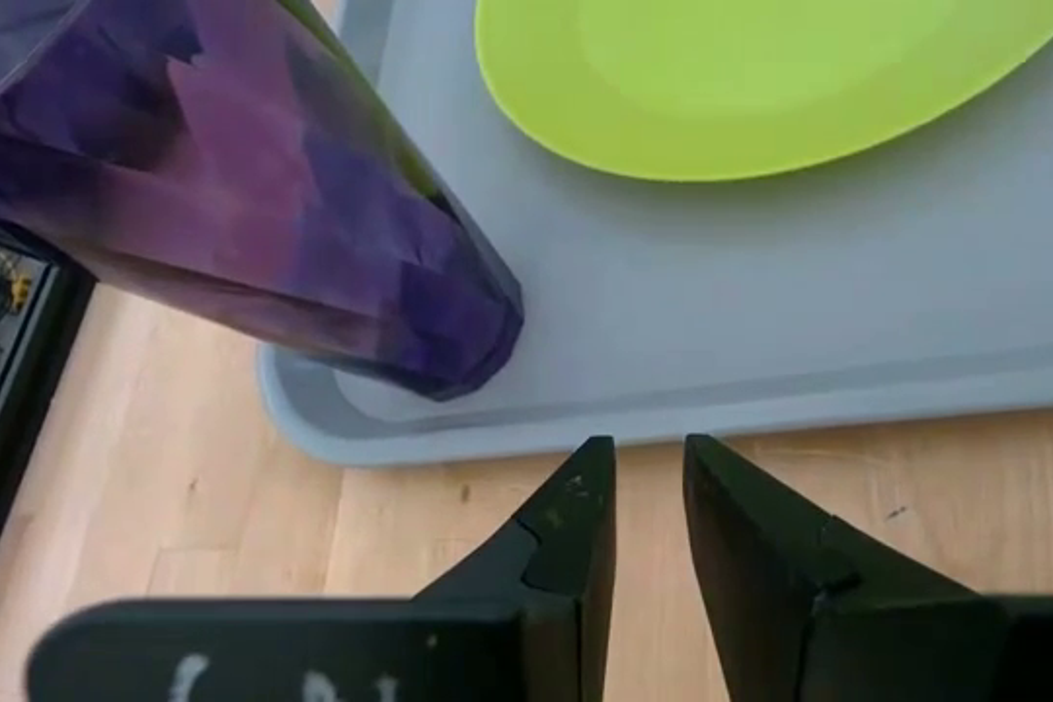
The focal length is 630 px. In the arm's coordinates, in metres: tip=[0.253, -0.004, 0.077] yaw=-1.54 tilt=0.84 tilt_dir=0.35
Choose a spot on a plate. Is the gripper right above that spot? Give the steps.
Plate: pixel (663, 88)
Going straight down, the gripper lands at: (731, 543)
Error right in the picture ≈ -0.009 m
Error up in the picture ≈ 0.171 m
Picture right, in the arm's axes = (cos(yaw), sin(yaw)) = (cos(-1.54), sin(-1.54)) = (0.031, -1.000)
Picture up, in the arm's axes = (-sin(yaw), cos(yaw)) = (1.000, 0.031)
Move = error right × picture right + error up × picture up = -0.009 × (0.031, -1.000) + 0.171 × (1.000, 0.031) = (0.171, 0.014) m
New position = tip + move = (0.253, -0.004) + (0.171, 0.014) = (0.424, 0.010) m
Length of the move = √(0.171² + 0.014²) = 0.172 m
Lined up (within 0.02 m)? 0.172 ≥ 0.02, so no
